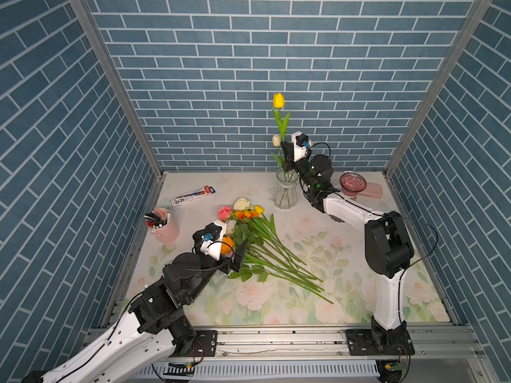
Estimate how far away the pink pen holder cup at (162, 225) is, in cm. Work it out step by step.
Physical size ~ 9.9 cm
Edge pixels: (152, 234), (173, 216)
Size in pixels = sqrt((173 - 152)**2 + (234 - 216)**2) = 28 px
Focal length ~ 240 px
Distance = focal length * physical size / size in pixels = 240 * 9.9 / 28 = 84.9 cm
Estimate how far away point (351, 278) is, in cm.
89.5
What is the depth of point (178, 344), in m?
0.62
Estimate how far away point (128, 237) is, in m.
1.00
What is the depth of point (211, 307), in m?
0.82
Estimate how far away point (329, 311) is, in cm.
81.9
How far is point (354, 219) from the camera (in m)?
0.61
